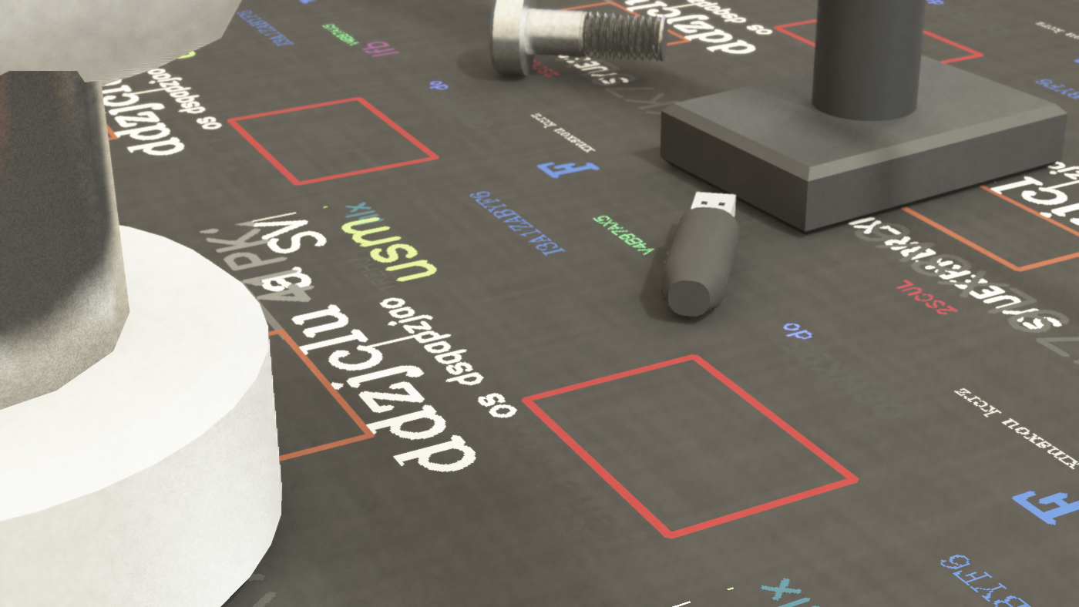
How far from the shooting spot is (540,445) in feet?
0.929

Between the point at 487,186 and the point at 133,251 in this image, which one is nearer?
the point at 133,251

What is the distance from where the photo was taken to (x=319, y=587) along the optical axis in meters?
0.248

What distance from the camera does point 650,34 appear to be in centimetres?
44.1

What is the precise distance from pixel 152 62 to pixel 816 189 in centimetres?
15.9

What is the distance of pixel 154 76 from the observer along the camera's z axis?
1.496ft

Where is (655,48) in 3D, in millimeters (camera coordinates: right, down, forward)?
(29, -64, 439)

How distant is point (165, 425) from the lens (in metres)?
0.223

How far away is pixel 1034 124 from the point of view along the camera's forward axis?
38.1 centimetres

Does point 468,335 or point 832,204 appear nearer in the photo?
point 468,335

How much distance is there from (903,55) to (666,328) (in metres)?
0.094

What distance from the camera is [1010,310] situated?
0.326m

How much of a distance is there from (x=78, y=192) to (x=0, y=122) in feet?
0.057

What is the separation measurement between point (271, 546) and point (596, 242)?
122mm

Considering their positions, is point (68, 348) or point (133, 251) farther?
point (133, 251)

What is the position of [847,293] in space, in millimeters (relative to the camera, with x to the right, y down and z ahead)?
(59, -2, 334)

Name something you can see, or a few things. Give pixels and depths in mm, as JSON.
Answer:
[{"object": "bolt", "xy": [569, 35], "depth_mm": 443}]

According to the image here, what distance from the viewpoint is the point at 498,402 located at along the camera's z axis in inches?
11.66
